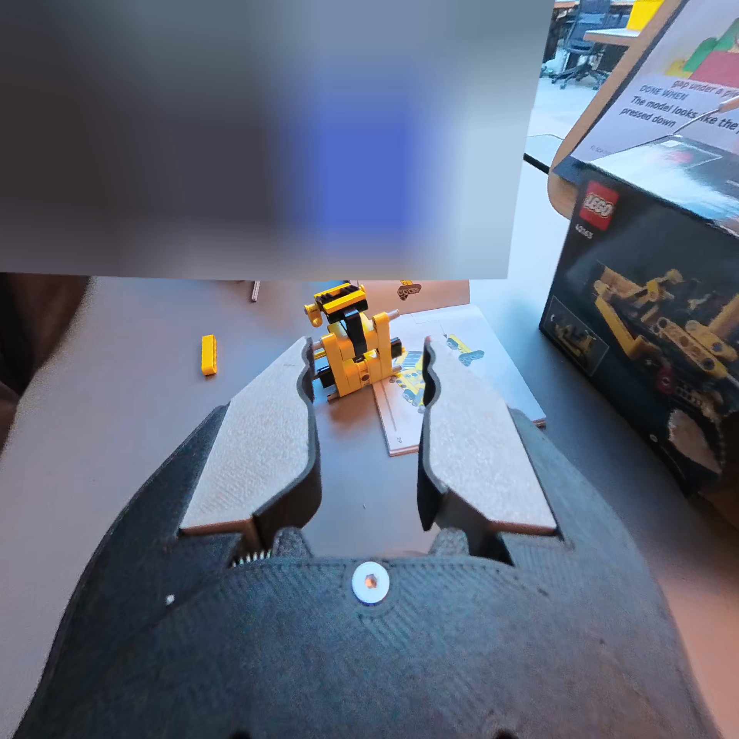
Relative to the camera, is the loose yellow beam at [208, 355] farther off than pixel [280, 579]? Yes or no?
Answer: yes
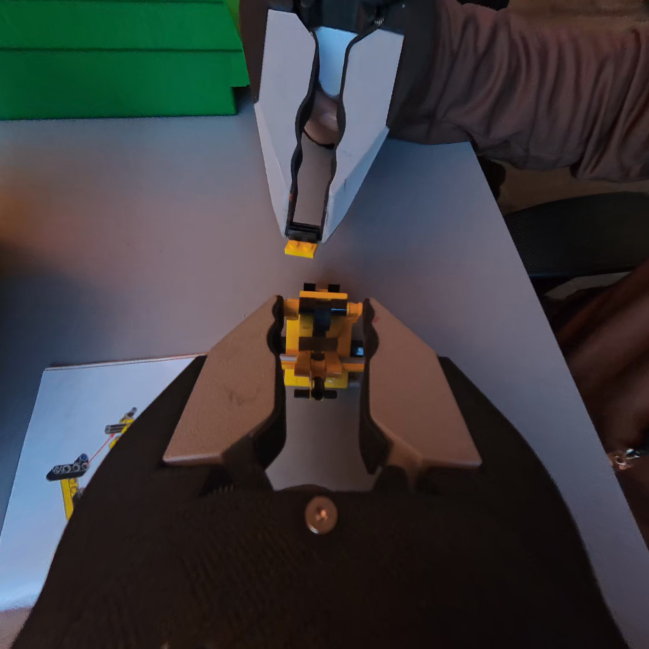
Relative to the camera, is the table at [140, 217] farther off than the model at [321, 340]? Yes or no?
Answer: yes
